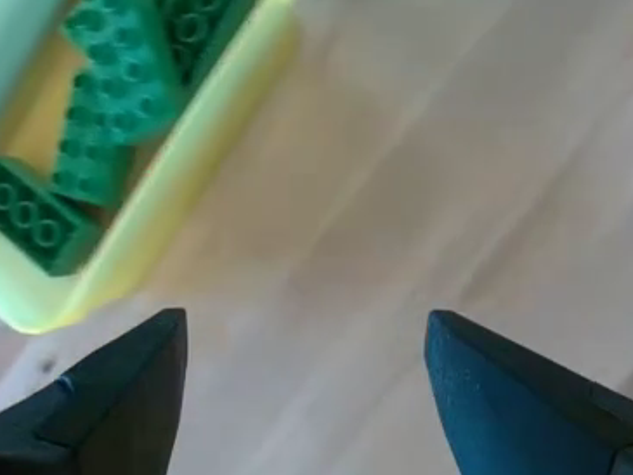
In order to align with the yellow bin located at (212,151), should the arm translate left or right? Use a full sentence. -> In the photo, the yellow bin located at (212,151) is found to the left of the gripper.
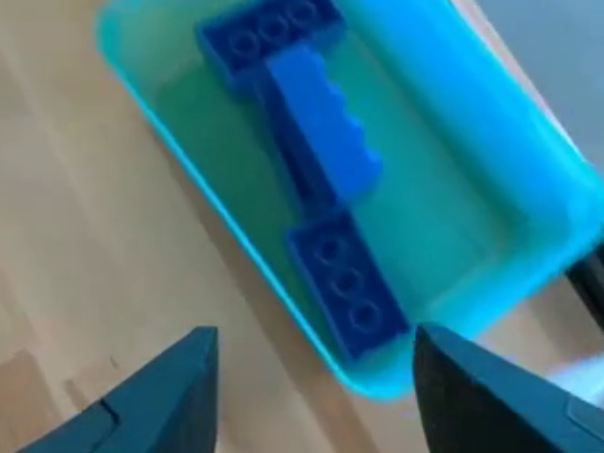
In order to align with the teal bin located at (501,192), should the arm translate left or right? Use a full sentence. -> In the photo, the teal bin located at (501,192) is found to the right of the gripper.
